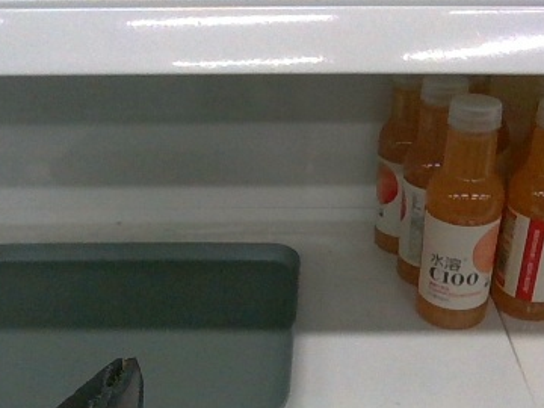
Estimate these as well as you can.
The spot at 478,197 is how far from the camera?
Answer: 470 millimeters.
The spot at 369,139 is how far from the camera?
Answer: 643 millimeters.
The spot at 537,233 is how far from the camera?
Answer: 481 millimeters.
